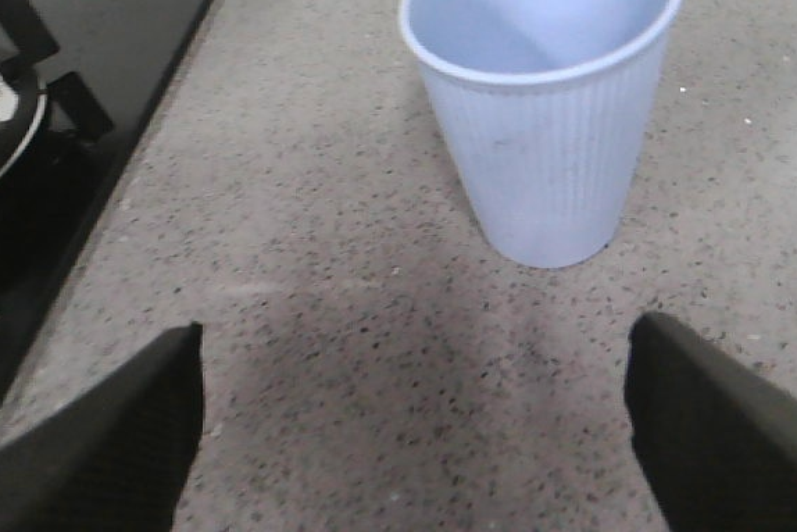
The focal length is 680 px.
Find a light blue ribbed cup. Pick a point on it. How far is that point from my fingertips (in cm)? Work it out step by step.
Where the fingertips would meet: pixel (423, 368), depth ≈ 11.7 cm
Light blue ribbed cup: pixel (535, 24), depth ≈ 24.7 cm
Ahead = object depth - fingertip depth = 24.7 - 11.7 = 13.0 cm
Right of the fingertips ≈ 4.1 cm
Down from the fingertips ≈ -9.0 cm
Distance = √(ahead² + right² + down²) = √(13.0² + 4.1² + (-9.0)²) = 16.3 cm
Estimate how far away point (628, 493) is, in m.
0.20
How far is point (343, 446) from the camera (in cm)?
23.1
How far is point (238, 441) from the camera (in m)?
0.24
